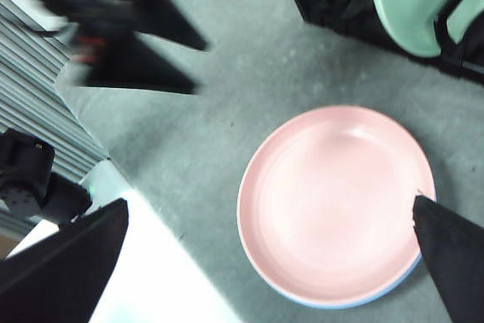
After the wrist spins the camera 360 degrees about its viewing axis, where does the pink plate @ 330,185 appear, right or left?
right
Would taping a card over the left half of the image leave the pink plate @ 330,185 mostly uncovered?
yes
